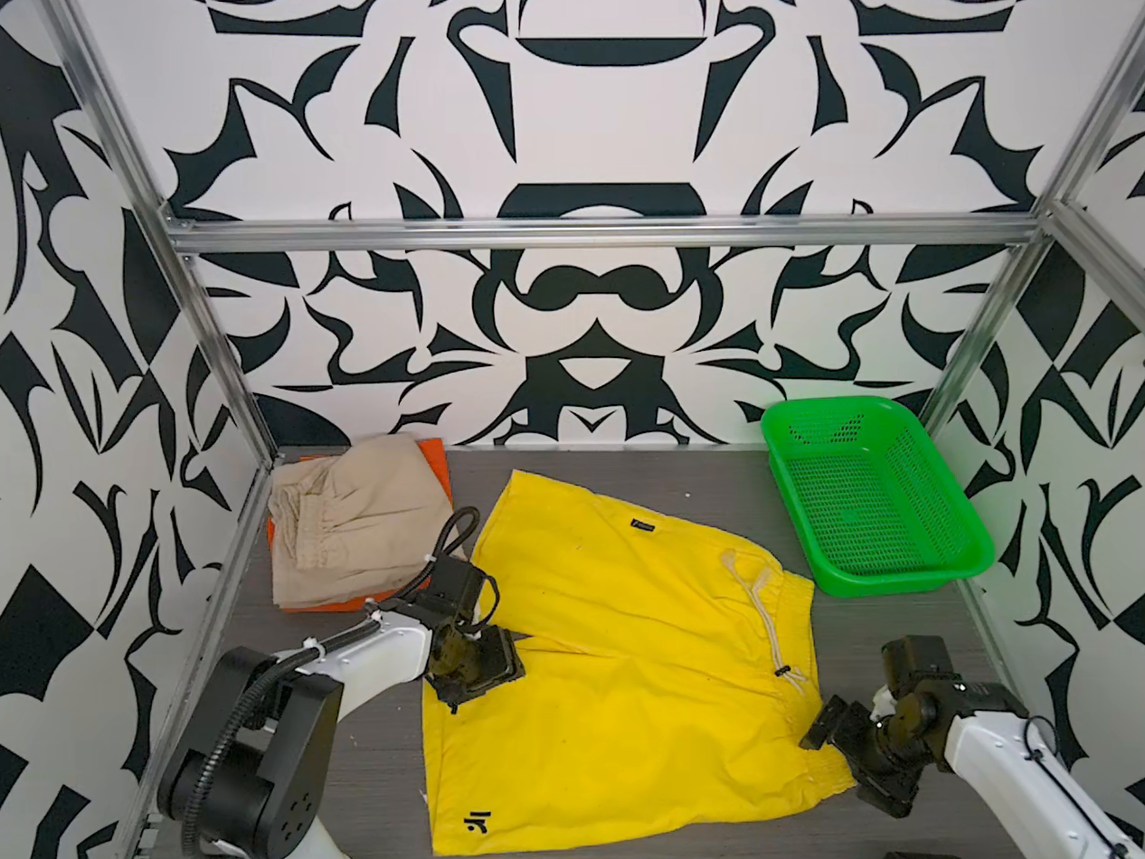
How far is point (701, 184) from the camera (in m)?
0.926
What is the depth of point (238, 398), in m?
1.169
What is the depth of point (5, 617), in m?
0.689
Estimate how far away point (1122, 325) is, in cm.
79.7
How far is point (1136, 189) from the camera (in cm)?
82.2
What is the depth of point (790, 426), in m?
1.213
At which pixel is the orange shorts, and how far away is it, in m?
(434, 448), 1.242 m
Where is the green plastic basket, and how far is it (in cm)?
(872, 503), 116.2 cm
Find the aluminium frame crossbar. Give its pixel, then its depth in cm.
(445, 231), 97.1 cm
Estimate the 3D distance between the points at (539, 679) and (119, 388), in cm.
66.6
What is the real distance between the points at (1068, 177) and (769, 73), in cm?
42.7
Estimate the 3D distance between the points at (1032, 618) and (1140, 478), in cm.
25.4
